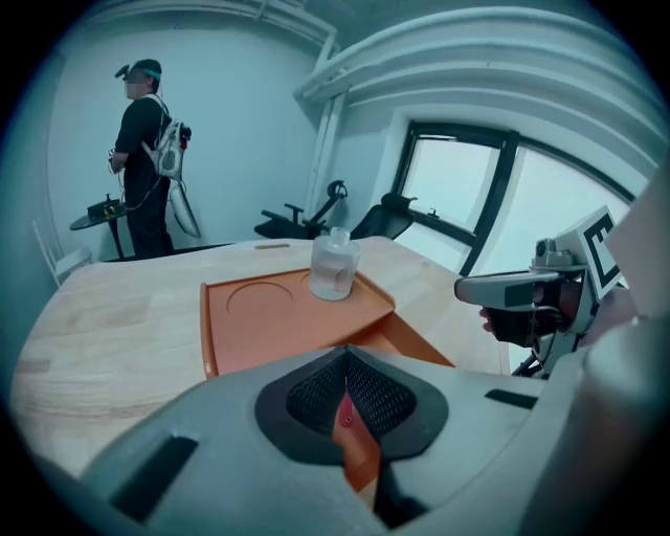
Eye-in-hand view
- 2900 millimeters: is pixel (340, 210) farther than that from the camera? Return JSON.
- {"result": false}
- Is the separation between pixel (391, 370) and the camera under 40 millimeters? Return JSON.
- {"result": false}
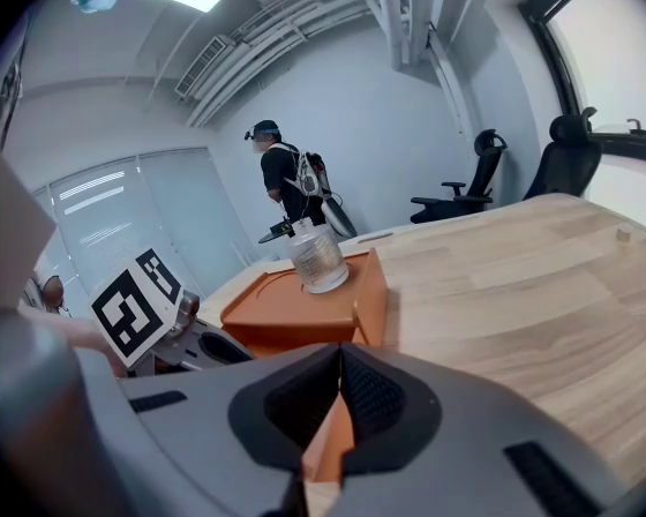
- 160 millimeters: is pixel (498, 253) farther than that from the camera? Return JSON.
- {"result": true}
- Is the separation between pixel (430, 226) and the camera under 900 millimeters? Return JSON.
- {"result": true}
